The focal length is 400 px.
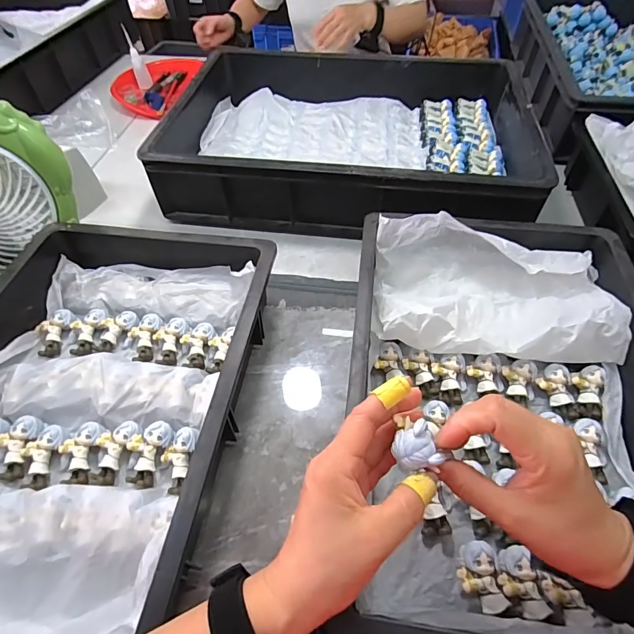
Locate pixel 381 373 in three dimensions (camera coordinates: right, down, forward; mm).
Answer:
(75, 66, 464)

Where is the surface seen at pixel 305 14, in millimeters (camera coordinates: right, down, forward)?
(-31, -808, 1057)

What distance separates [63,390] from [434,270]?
46.2cm

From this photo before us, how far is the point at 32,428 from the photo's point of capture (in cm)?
40.6

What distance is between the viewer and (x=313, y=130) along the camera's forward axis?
747 millimetres

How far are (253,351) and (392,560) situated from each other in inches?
10.53

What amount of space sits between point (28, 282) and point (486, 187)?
0.591 meters

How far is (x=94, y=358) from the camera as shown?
0.451 meters

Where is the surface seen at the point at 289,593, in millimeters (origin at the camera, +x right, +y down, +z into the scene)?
(-14, 148, 212)

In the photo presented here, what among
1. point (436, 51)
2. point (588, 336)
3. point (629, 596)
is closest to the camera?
point (629, 596)

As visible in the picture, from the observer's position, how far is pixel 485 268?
520 millimetres

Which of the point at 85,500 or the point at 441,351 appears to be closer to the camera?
the point at 85,500

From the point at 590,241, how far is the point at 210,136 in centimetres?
64.5

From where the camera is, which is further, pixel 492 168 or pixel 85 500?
pixel 492 168

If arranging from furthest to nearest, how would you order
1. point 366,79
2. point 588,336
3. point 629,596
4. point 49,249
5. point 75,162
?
point 366,79, point 75,162, point 49,249, point 588,336, point 629,596

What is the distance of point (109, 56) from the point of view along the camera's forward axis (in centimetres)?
98.4

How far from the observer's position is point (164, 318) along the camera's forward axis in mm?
494

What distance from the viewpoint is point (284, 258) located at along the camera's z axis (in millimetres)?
597

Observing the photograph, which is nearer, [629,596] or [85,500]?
[629,596]

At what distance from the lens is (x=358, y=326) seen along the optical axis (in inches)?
16.13

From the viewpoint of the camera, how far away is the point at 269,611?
0.209 m

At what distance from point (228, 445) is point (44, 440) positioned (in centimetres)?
18.3

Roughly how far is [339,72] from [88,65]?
0.603 m
